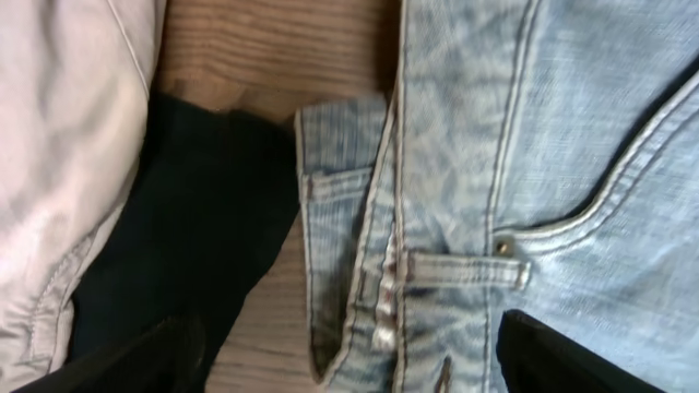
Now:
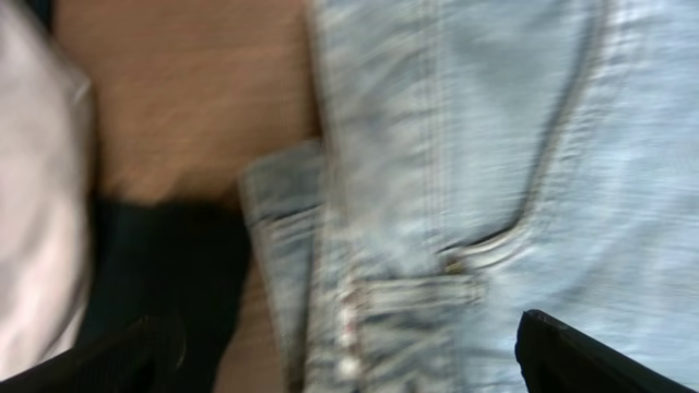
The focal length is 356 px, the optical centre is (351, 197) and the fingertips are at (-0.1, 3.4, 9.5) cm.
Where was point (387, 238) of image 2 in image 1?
[441, 210]
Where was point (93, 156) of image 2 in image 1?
[159, 43]
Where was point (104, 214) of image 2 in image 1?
[163, 109]
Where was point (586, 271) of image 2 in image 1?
[647, 272]
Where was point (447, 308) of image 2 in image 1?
[491, 290]
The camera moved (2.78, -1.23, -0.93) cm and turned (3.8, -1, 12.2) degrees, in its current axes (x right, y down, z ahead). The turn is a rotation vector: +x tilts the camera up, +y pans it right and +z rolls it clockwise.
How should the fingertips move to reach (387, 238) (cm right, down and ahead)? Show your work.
In image 1: (441, 210)
Lens distortion: small
Corrected for the turn = (441, 210) rotated by (-3.8, 1, -12.2) degrees = (451, 213)
Shift in x = 451 − 387 = 64 px
Pixels from centre = 451 − 351 = 100 px
Depth = (focal length × move right − pixels from centre × move ahead) / shift = (356 × 2.78 − 100 × (-0.93)) / 64 = (989.68 − (-93)) / 64 = 1082.68 / 64 = 16.9 cm
Right of the camera = (x − centre x) × depth / focal length = (387 − 351) × 16.9 / 356 = 1.7 cm
Down from the camera = (y − centre y) × depth / focal length = (238 − 197) × 16.9 / 356 = 1.9 cm
Offset = (right, down, depth) − fingertips = (1.7, 1.9, 16.9) − (-0.1, 3.4, 9.5) = (1.8, -1.5, 7.4) cm
Would the fingertips close on that exact spot? no
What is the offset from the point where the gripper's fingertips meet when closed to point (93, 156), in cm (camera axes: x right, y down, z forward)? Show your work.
In image 1: (159, 43)
Lens distortion: small
Corrected for the turn = (159, 43) rotated by (-3.8, 1, -12.2) degrees = (146, 113)
Shift in x = 146 − 93 = 53 px
Pixels from centre = 146 − 351 = -205 px
Depth = (focal length × move right − pixels from centre × move ahead) / shift = (356 × 2.78 − (-205) × (-0.93)) / 53 = (989.68 − 190.65) / 53 = 799.03 / 53 = 15.1 cm
Right of the camera ≈ -11.1 cm
Down from the camera ≈ -1.8 cm
Offset = (right, down, depth) − fingertips = (-11.1, -1.8, 15.1) − (-0.1, 3.4, 9.5) = (-11.0, -5.2, 5.6) cm
Would the fingertips close on that exact spot? no
